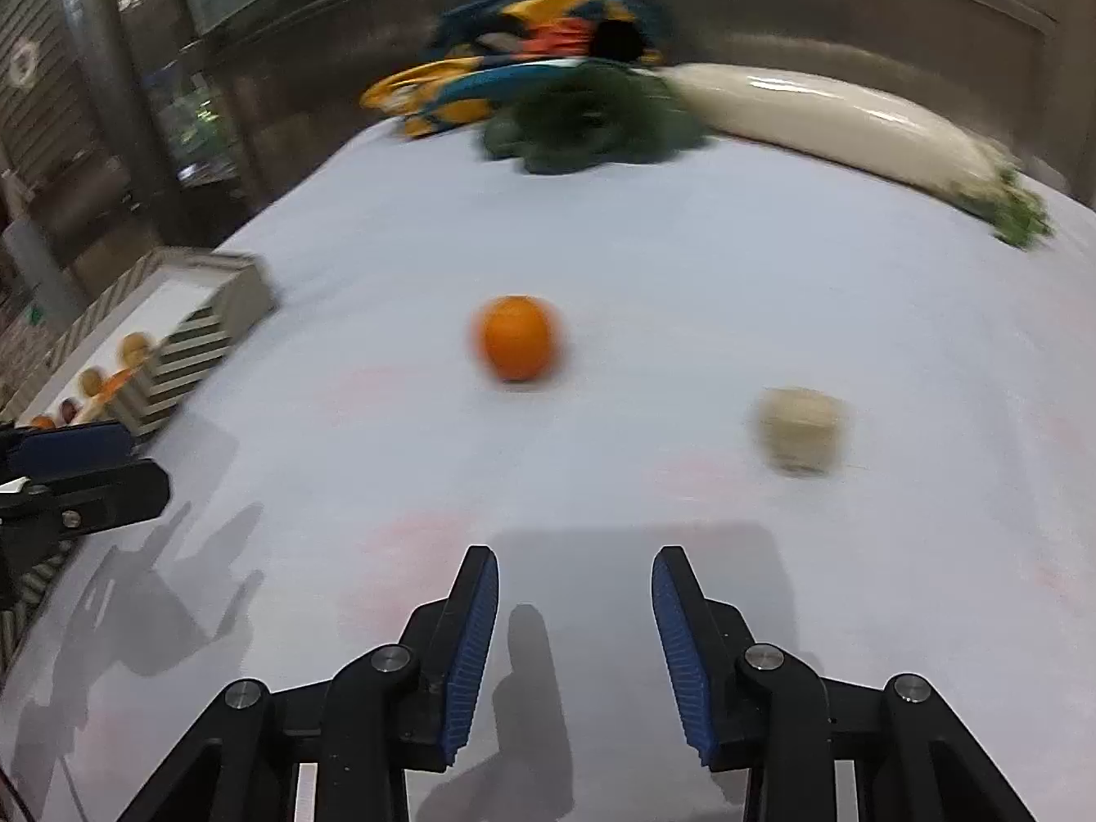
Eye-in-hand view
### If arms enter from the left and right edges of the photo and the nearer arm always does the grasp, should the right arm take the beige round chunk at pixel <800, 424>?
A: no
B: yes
B

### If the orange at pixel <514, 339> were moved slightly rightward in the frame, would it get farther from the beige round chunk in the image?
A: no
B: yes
A

